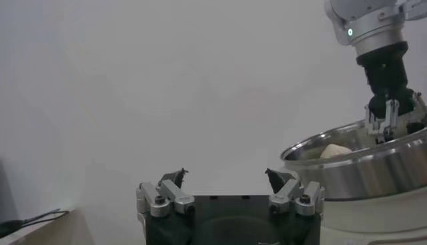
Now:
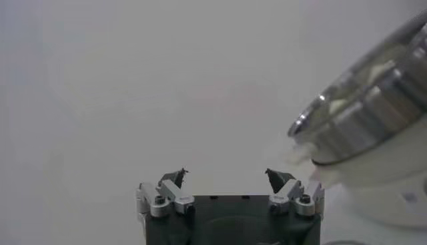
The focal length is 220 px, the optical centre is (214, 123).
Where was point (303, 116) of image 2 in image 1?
[300, 145]
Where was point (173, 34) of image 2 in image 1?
[217, 21]
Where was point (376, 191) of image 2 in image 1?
[331, 233]
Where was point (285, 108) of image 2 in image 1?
[288, 129]
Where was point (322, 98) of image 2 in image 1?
[323, 136]
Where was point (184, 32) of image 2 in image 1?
[227, 23]
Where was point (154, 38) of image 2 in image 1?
[198, 18]
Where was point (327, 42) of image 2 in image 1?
[351, 86]
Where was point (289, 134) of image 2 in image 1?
[281, 156]
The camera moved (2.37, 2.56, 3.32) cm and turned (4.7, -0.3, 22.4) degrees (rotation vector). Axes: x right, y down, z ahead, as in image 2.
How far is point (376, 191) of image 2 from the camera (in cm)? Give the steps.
In image 1: (331, 233)
Lens distortion: small
With the camera's turn undone = (331, 233) rotated by (-4.7, 0.3, -22.4) degrees = (375, 200)
Shift in y = 200 − 191 = 9 px, too small to triangulate
Depth ≈ 32.8 cm
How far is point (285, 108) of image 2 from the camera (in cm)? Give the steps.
In image 1: (288, 129)
Lens distortion: small
With the camera's turn undone = (288, 129) rotated by (-4.7, 0.3, -22.4) degrees = (289, 118)
Shift in y = 118 − 108 = 10 px
Pixels from centre = 118 − 123 = -5 px
Depth = (focal length × move down − pixels from centre × move ahead) / shift = (220 × 2.56 − (-5) × 3.32) / 10 = (563.2 − (-16.6)) / 10 = 579.8 / 10 = 58.0 cm
